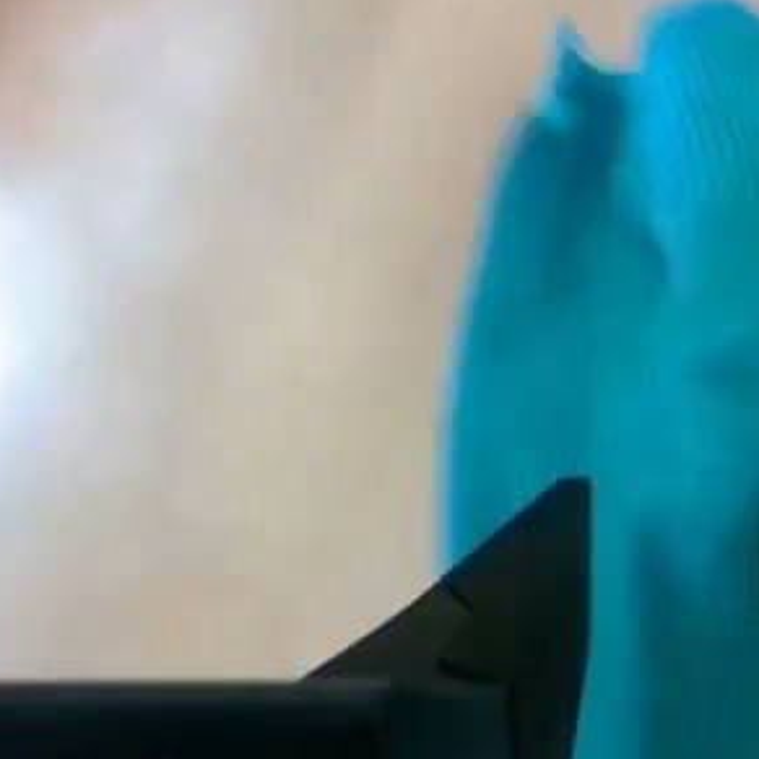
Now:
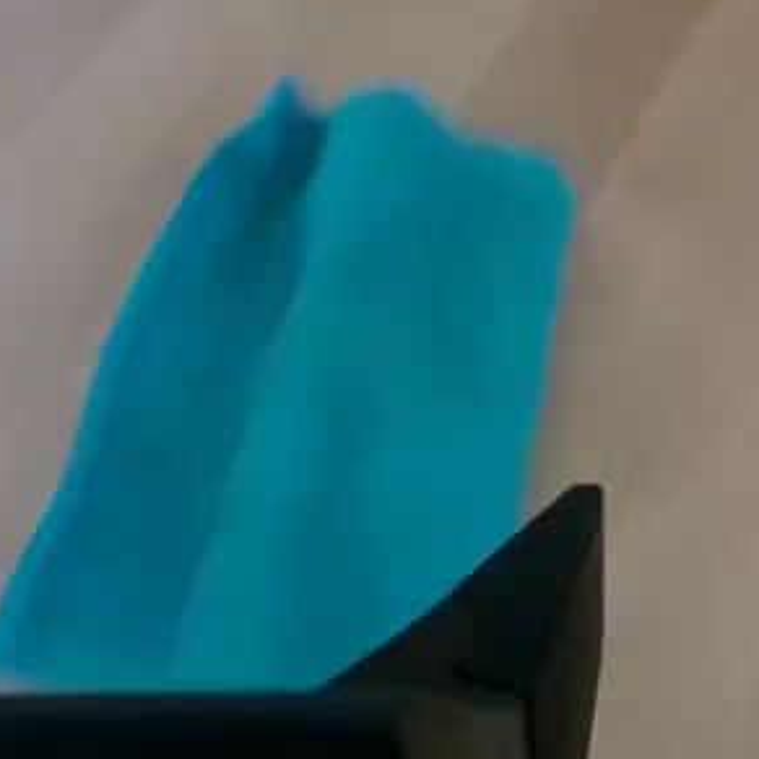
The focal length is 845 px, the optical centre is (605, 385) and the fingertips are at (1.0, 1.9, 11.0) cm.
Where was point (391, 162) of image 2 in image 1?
[721, 91]
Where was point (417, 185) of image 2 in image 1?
out of view
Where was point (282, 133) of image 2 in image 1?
[578, 99]
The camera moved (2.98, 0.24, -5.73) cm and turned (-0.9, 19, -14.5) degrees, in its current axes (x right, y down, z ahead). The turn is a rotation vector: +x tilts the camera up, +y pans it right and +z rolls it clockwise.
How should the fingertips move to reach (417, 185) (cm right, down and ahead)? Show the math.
In image 1: out of view, so can't triangulate
Estimated depth ≈ 21.9 cm
Right of the camera = (x - centre x) * depth / focal length = (417 - 605) * 21.9 / 845 = -4.9 cm
Down from the camera = (y - centre y) * depth / focal length = (185 - 385) * 21.9 / 845 = -5.2 cm
From the fingertips = (right, down, depth) - fingertips = (-4.9, -5.2, 21.9) - (1.0, 1.9, 11.0) = (-5.9, -7.1, 10.9) cm
Would the fingertips close on that exact spot? no
